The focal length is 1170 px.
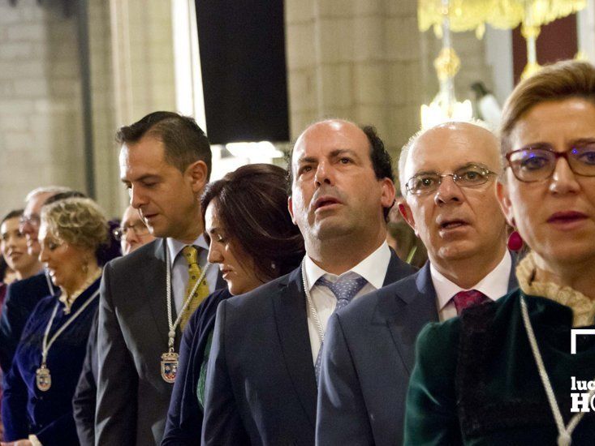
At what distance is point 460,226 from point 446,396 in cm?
101

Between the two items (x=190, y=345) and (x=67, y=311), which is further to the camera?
(x=67, y=311)

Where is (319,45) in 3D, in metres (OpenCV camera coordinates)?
(0.18, -1.49, 9.86)

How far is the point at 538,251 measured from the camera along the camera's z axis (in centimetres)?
207

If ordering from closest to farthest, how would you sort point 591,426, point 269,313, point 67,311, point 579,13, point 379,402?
point 591,426
point 379,402
point 269,313
point 67,311
point 579,13

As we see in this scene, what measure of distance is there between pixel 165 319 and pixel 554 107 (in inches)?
96.6

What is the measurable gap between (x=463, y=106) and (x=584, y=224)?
9449mm

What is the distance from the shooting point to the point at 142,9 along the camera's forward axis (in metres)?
14.4

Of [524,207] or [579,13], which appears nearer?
[524,207]

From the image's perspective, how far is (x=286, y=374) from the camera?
321cm

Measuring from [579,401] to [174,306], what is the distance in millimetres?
2489

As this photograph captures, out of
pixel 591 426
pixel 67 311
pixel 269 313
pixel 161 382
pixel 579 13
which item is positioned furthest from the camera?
pixel 579 13

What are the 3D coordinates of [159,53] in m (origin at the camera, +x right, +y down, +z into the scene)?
(-1.69, -2.07, 14.38)

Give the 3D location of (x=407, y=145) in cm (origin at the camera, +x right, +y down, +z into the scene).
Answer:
(32, -22, 338)

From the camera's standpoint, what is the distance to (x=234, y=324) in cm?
333

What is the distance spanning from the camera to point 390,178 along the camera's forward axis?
367 centimetres

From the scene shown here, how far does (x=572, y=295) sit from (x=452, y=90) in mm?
10354

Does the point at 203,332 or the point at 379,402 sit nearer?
the point at 379,402

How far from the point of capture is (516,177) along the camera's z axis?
206 cm

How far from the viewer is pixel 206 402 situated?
331cm

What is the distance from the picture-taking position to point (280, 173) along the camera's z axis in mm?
3944

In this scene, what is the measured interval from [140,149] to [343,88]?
18.9 feet

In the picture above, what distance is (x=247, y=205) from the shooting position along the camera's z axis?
151 inches
